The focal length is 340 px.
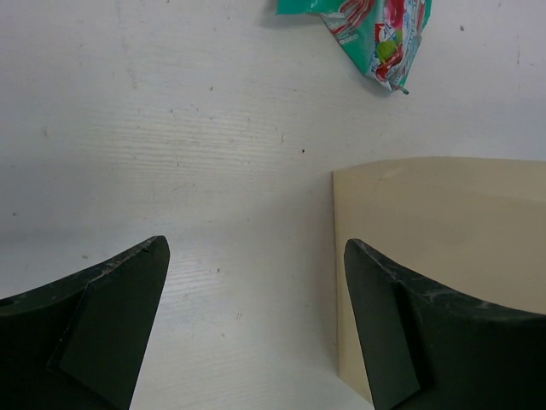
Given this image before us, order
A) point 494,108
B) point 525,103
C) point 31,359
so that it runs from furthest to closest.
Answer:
point 525,103
point 494,108
point 31,359

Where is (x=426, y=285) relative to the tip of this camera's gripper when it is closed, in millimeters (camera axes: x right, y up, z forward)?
(49, -4, -59)

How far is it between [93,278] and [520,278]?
18.6 cm

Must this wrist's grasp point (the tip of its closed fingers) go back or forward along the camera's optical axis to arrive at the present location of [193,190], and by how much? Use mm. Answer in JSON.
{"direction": "forward", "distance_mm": 99}

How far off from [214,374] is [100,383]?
0.658 ft

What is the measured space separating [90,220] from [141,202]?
0.034 m

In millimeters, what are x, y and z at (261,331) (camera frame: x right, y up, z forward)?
(-4, -106, 288)

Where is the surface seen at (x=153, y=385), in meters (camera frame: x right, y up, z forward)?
(-0.085, -0.134, 0.252)

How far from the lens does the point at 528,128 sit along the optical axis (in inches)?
17.14

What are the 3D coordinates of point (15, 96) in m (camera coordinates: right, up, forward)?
(-0.148, 0.066, 0.196)

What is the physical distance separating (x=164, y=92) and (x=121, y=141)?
0.045 m

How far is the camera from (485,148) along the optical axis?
15.73 inches

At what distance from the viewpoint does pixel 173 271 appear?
0.249 metres

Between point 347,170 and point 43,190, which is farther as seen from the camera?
point 347,170

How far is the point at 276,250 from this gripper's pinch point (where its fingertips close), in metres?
0.139

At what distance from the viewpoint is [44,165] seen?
20.5 cm

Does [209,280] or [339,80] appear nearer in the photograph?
[209,280]

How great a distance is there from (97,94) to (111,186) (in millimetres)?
60

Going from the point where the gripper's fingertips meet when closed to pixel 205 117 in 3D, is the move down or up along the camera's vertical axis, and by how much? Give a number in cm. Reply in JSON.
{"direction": "up", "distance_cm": 8.4}

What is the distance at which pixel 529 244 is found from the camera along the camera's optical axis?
159 millimetres

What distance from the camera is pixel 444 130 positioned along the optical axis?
1.194ft

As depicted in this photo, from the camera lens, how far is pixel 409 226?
0.225 meters

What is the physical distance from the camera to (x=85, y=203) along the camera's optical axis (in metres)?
0.218

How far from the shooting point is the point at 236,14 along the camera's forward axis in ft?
0.815

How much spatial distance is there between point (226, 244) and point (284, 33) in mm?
175

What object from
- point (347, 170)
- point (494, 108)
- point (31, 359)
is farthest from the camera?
point (494, 108)
